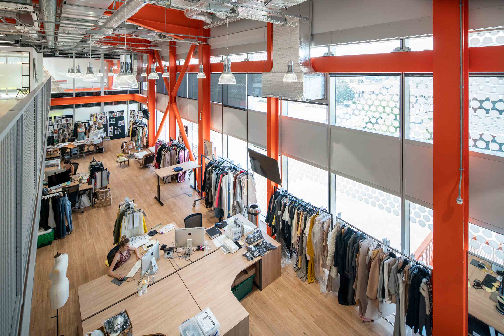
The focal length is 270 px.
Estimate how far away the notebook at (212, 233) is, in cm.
525.0
